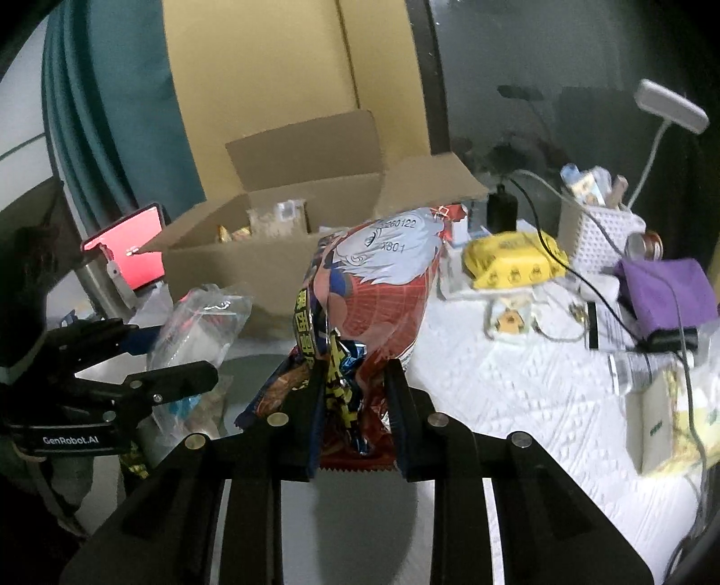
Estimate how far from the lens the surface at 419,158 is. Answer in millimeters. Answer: 379mm
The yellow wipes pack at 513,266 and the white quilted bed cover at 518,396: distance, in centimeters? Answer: 14.8cm
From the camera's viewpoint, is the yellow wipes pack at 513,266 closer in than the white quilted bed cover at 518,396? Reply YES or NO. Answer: NO
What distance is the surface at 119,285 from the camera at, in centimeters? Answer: 37.0cm
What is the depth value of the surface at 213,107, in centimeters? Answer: 35.2cm
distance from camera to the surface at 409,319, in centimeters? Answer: 11.2cm
